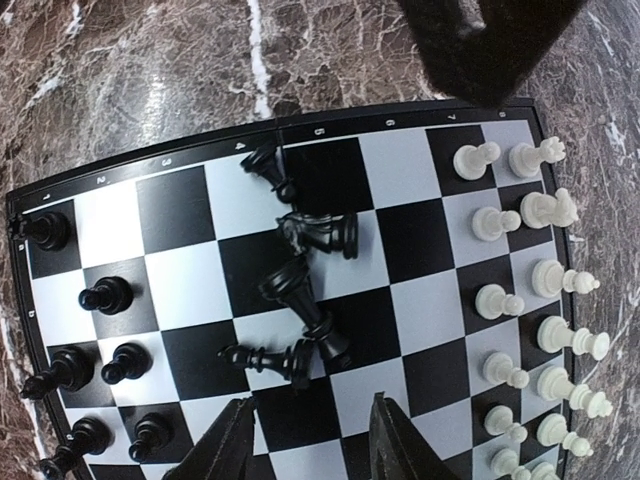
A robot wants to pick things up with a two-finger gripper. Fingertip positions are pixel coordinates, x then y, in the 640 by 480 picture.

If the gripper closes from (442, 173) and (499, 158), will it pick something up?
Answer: Yes

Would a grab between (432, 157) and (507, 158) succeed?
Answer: Yes

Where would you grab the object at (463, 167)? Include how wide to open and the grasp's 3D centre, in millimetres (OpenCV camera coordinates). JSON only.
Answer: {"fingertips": [[454, 127], [488, 196]], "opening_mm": 34, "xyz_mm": [71, -35, 137]}

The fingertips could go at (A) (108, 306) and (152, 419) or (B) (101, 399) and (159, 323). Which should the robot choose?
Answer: B

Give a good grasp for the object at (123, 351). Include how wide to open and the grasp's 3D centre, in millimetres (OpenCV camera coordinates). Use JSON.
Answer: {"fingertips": [[94, 382], [164, 337]], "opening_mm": 42, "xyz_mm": [-75, 49, 120]}

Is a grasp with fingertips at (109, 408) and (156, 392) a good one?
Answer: No

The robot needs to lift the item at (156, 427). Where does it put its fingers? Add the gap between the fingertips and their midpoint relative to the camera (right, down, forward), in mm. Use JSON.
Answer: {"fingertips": [[127, 441], [176, 429]], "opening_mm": 26, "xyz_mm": [-68, 84, 120]}

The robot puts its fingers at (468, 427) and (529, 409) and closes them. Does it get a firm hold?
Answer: Yes

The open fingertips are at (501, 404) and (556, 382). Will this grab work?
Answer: No

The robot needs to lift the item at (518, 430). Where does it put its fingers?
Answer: [[479, 449], [521, 392]]

